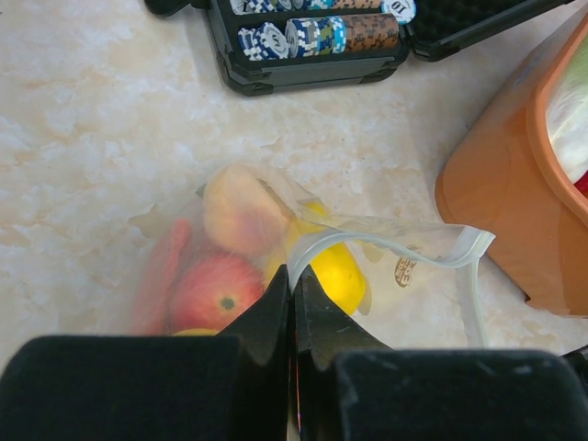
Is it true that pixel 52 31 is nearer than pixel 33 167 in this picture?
No

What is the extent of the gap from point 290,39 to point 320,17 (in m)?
0.039

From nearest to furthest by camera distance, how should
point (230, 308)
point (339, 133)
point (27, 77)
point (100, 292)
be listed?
point (230, 308), point (100, 292), point (27, 77), point (339, 133)

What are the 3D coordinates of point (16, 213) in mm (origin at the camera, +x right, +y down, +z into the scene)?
(-236, -6, 335)

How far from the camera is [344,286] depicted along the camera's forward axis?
0.265 meters

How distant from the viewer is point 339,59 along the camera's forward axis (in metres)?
0.411

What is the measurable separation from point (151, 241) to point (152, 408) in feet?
1.158

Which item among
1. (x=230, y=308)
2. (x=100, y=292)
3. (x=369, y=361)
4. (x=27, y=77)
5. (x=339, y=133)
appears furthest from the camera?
(x=339, y=133)

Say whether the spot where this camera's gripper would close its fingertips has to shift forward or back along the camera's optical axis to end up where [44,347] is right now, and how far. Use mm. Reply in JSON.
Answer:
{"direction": "back", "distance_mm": 116}

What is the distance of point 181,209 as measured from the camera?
0.378 m

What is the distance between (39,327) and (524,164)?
0.419 metres

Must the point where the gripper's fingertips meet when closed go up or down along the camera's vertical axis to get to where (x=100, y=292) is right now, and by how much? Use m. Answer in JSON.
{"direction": "down", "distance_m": 0.043}

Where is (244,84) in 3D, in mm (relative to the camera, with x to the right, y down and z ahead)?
(-49, -136, 395)

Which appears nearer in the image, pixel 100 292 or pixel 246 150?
pixel 100 292

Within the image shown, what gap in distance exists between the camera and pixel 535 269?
0.385m

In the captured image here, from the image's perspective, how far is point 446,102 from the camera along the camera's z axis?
0.513m

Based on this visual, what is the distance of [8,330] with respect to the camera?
31.3 cm

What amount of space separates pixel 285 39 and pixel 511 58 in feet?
1.220

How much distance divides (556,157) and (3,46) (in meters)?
0.491

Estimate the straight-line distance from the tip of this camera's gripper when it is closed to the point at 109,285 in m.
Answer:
0.254

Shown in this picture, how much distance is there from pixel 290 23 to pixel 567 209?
29.9 cm

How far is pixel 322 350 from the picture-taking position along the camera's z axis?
0.074 m

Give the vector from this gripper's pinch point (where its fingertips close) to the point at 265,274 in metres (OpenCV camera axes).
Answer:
(-0.021, 0.019, 0.132)

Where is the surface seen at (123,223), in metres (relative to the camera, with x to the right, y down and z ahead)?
(-0.154, 0.003, 0.359)

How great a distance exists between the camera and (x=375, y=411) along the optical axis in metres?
0.032

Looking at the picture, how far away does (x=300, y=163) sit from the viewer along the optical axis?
0.428 m

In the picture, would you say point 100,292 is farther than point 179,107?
No
